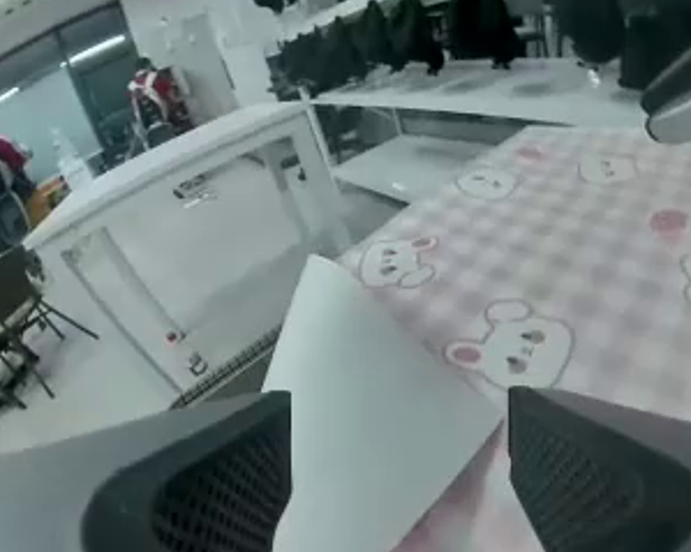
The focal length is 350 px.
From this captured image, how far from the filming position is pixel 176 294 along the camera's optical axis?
1.909 m

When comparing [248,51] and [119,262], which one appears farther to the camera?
[248,51]

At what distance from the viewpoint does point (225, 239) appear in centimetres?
228.6

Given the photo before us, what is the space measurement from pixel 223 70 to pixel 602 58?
4554 mm

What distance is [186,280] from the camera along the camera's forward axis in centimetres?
201.5

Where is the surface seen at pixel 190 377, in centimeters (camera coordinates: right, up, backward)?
(-58.5, -39.0, -129.0)

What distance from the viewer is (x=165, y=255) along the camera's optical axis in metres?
2.435

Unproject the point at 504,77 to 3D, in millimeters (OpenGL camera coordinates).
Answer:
(527, 665, -966)

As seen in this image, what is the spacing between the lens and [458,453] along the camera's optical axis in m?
0.190

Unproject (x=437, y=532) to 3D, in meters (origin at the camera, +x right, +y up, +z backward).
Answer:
(0.045, -0.141, -0.167)

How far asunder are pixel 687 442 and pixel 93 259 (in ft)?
12.642

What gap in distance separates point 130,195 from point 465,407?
0.893 metres

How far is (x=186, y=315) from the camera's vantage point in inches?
67.59

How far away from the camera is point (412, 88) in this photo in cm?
118.2

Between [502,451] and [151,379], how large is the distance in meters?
1.102

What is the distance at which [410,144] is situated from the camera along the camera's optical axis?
6.646 feet

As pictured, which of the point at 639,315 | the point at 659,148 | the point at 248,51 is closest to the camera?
the point at 639,315

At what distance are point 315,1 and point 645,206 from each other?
1.607m

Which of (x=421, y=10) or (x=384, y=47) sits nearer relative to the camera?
(x=421, y=10)

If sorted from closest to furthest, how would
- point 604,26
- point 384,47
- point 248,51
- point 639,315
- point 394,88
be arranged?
point 639,315, point 604,26, point 384,47, point 394,88, point 248,51

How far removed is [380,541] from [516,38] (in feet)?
3.056

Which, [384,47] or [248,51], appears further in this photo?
[248,51]

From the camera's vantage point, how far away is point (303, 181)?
265.6 centimetres
